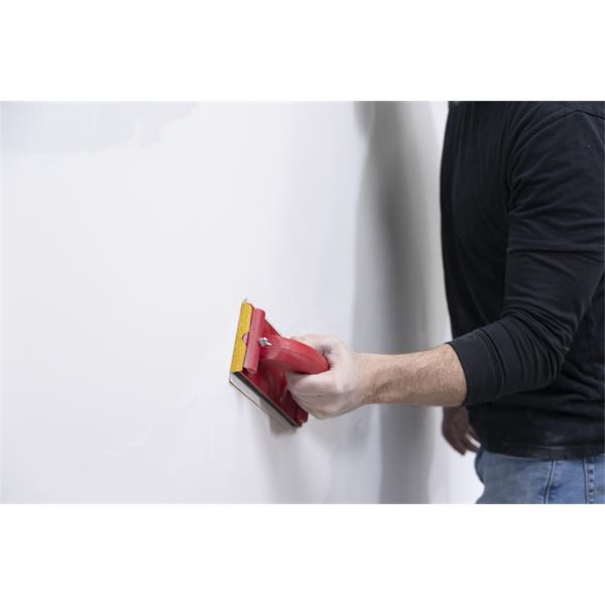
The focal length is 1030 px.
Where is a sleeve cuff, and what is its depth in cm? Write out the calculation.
Position in the image: (475, 365)
Opposite edges: (470, 332), (481, 402)
Size in the image = √((481 − 470)² + (402 − 332)²) = 71 px
True size ≈ 9.9 cm
Distance from the camera = focal length × true size / size in the image = 1030 × 9.9 / 71 = 143.6 cm
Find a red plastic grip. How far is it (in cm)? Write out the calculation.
Position in the image: (292, 355)
Opposite edges: (259, 347), (329, 367)
Size in the image = √((329 − 259)² + (367 − 347)²) = 73 px
True size ≈ 9.1 cm
Distance from the camera = focal length × true size / size in the image = 1030 × 9.1 / 73 = 128.4 cm
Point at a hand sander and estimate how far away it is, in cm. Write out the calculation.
Position in the image: (270, 366)
Opposite edges: (242, 303), (298, 426)
Size in the image = √((298 − 242)² + (426 − 303)²) = 135 px
True size ≈ 17.1 cm
Distance from the camera = focal length × true size / size in the image = 1030 × 17.1 / 135 = 130.5 cm
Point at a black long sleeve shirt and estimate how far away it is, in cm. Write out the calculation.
Position in the image: (528, 271)
Opposite edges: (516, 105), (537, 456)
Size in the image = √((537 − 516)² + (456 − 105)²) = 352 px
True size ≈ 51.3 cm
Distance from the camera = focal length × true size / size in the image = 1030 × 51.3 / 352 = 150.1 cm
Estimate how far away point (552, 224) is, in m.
1.45
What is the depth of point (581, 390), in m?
1.66
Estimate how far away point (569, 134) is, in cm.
146.3
